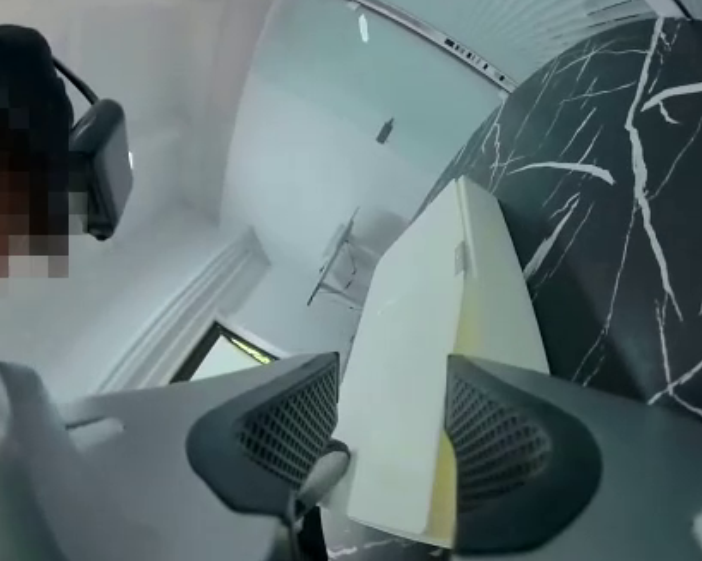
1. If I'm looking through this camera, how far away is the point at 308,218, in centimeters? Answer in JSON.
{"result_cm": 288.3}
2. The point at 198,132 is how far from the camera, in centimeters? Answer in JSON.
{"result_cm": 262.9}
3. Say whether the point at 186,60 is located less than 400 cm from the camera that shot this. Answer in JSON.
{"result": true}
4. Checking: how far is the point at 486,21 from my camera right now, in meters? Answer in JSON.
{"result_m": 0.407}
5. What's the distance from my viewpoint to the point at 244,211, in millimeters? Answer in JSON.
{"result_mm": 3159}
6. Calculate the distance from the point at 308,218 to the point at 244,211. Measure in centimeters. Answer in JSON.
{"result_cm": 92.0}
